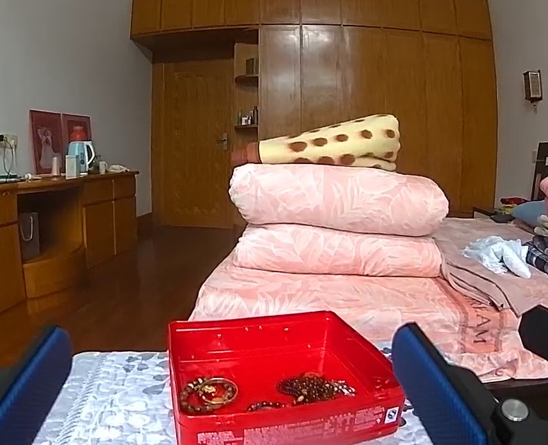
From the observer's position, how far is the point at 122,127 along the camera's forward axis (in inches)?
140.80

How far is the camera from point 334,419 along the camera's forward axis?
1.170 ft

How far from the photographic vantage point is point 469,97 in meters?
3.316

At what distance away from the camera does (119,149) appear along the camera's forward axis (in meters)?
3.524

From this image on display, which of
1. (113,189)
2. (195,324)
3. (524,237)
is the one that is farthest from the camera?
(113,189)

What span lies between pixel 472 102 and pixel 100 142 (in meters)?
3.489

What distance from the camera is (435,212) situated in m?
1.087

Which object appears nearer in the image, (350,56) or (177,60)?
(350,56)

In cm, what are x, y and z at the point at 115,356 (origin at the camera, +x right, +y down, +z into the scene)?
(-23.3, 20.2, 52.8)

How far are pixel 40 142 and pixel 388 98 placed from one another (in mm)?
2953

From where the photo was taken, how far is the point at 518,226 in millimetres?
2078

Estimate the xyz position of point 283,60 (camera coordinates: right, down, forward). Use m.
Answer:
(0.115, -1.504, 3.460)

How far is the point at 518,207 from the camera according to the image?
2.091 metres

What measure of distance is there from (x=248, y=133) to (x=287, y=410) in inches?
150.30

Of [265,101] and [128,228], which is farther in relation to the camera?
[265,101]

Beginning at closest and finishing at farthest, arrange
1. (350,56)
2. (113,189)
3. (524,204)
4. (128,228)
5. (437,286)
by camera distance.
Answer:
(437,286) → (524,204) → (113,189) → (128,228) → (350,56)

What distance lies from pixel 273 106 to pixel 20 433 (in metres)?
3.646

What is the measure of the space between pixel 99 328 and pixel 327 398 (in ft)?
4.985

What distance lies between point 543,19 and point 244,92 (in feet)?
9.658

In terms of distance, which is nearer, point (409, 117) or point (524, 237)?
point (524, 237)

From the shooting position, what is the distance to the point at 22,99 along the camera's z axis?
210.9 centimetres

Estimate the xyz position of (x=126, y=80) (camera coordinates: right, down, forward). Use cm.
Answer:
(-146.6, -144.5, 358.2)

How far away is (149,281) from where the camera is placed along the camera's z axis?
2381 mm
